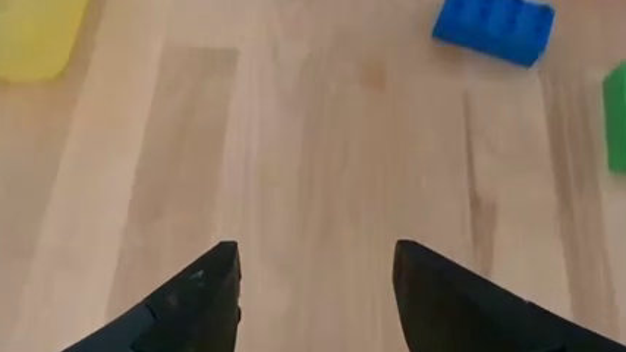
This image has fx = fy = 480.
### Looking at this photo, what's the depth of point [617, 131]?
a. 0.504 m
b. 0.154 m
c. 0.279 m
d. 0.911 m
c

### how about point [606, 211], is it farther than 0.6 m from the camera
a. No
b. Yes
a

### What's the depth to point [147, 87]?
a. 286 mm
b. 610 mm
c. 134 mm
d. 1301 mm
a

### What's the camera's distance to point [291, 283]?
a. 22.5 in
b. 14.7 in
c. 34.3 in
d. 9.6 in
d

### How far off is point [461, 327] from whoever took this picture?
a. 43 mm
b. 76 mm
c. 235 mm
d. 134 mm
b

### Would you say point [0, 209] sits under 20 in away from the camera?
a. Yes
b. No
a

